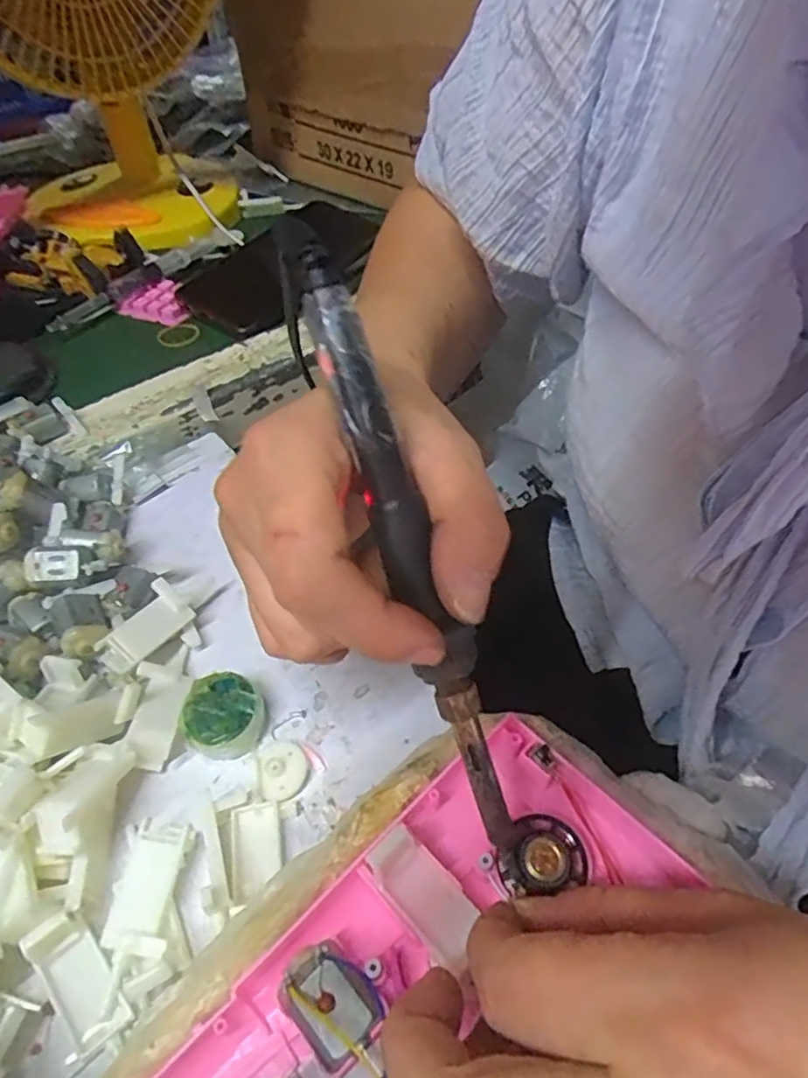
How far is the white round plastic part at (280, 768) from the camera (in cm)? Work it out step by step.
Endpoints: (282, 740), (282, 803)
True size ≈ 2.6 cm
Size in the image = 803 - 740 = 63 px
Focal length ≈ 640 px
Depth = focal length × true size / size in the image = 640 × 2.6 / 63 = 26.4 cm
